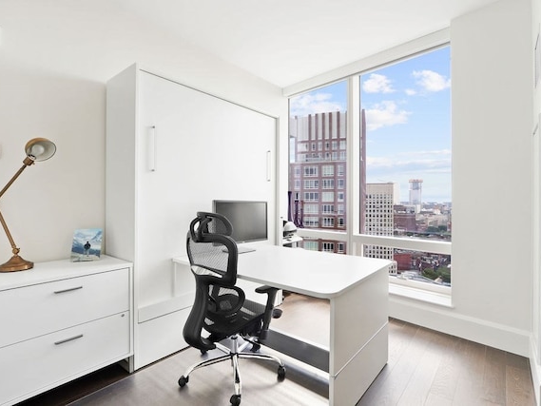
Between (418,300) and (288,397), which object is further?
(418,300)

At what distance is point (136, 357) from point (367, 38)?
140 inches

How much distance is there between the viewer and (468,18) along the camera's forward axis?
248 cm

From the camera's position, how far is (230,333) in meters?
1.68

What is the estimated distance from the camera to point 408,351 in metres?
2.31

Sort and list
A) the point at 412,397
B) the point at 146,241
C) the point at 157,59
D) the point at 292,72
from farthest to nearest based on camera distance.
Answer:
the point at 292,72
the point at 157,59
the point at 146,241
the point at 412,397

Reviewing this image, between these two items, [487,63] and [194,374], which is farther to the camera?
[487,63]

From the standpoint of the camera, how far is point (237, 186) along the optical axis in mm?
2919

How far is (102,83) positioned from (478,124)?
3.29 metres

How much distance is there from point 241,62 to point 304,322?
3.03 m

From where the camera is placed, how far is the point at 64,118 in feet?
6.92

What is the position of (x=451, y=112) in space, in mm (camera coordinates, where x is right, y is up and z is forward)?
(1743, 871, 2643)

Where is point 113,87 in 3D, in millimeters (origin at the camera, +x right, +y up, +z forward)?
(-1276, 935, 2233)

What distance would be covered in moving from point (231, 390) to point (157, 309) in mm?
819

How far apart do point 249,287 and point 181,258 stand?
0.94 meters

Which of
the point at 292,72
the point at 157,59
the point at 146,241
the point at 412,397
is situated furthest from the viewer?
the point at 292,72

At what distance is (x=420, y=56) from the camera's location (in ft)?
9.77

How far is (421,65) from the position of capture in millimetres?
2999

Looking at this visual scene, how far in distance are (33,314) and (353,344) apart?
6.16ft

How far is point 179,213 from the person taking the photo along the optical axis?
2.37 meters

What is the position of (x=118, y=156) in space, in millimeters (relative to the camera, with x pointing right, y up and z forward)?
(-1211, 371, 2186)

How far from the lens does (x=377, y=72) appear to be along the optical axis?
10.9ft

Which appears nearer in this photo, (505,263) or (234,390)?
(234,390)
